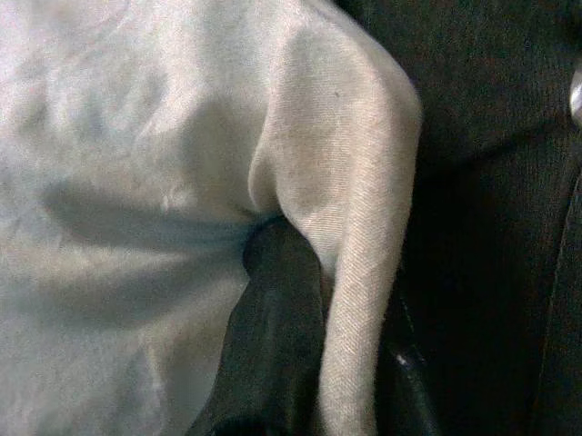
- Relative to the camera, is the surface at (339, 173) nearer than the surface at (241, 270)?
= Yes
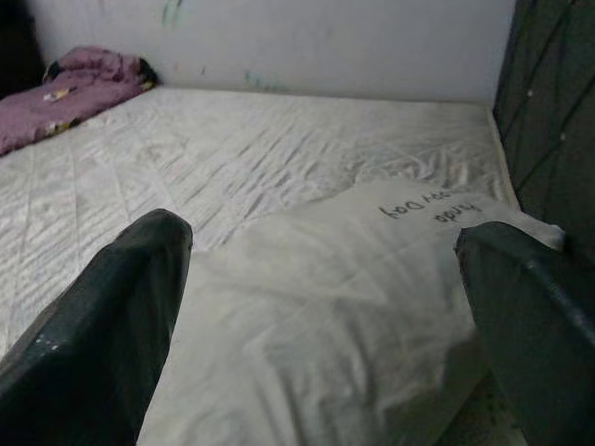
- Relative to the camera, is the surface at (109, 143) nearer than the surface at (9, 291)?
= No
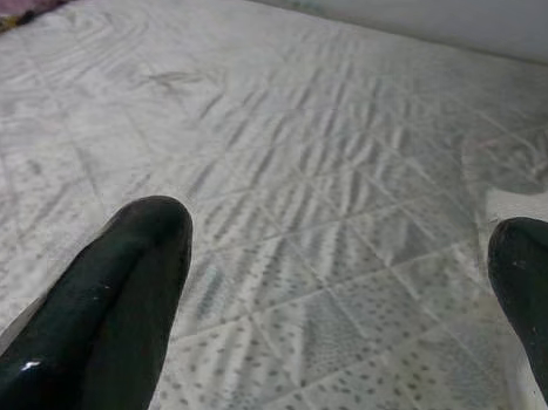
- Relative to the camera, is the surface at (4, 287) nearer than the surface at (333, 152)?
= Yes
